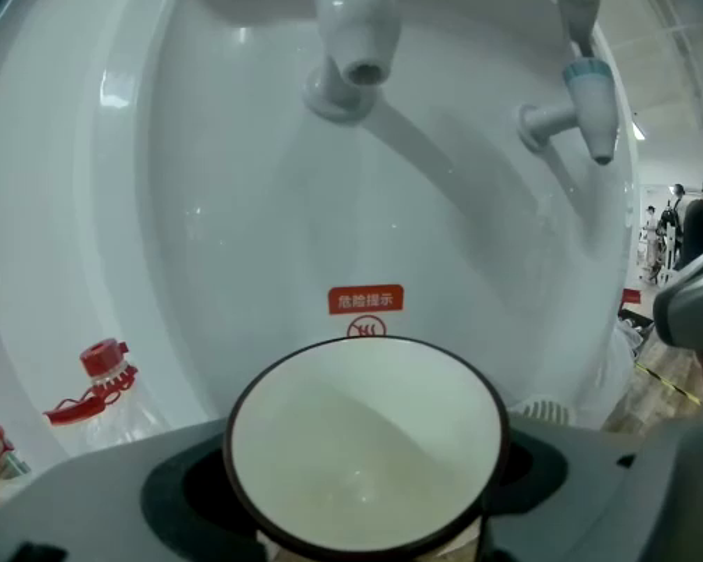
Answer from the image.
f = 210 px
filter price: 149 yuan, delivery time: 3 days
Query: Find the distance between the spot at (448, 310) and the camera. No need to be exact.
Result: 4 inches
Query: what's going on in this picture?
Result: a gripper is holding a white cup with a dark rim below the spout of a white water dispenser, with a red-capped clear bottle off to the left.
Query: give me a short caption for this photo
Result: gripper holding a cup under a spout
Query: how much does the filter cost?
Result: 149 yuan
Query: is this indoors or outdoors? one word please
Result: indoors
Query: Checking: how far is the red label at (367, 301) from my camera right now? No need to be exact.
Result: 3 inches
Query: I want the one farther from the camera, the spot at (494, 356) or the spot at (320, 268).
Result: the spot at (494, 356)
Query: Give the depth of the spot at (448, 333) relative to the camera. No need to be exact.
Result: 4 inches
